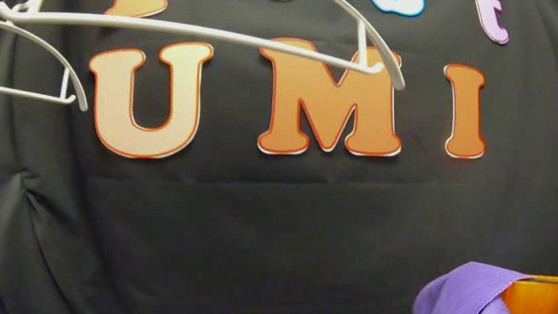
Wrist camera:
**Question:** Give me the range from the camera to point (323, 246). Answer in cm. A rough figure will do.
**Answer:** 74 cm

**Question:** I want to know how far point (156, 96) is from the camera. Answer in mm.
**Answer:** 695 mm

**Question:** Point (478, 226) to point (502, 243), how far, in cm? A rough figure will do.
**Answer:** 10 cm

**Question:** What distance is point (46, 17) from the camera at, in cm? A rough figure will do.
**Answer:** 13 cm

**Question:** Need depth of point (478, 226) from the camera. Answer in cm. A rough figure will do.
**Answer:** 74 cm

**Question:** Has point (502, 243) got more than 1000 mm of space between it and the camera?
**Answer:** no

